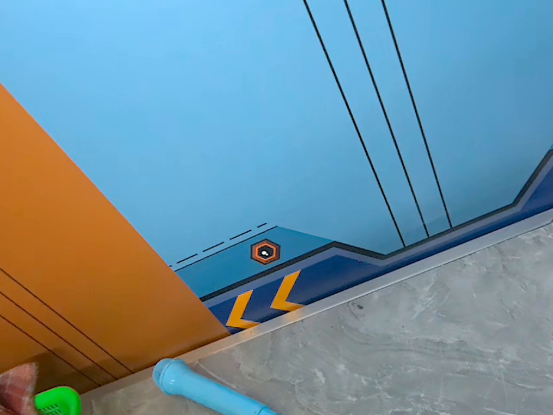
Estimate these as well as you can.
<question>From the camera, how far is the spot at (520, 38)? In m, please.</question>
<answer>0.471m</answer>
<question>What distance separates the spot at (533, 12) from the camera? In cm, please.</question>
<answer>45.6cm</answer>
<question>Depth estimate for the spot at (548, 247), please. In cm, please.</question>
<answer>54.9cm</answer>
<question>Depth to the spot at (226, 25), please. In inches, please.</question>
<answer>18.2in</answer>
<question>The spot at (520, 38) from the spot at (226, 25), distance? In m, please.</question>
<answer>0.320m</answer>
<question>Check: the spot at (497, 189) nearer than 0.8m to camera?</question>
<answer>yep</answer>
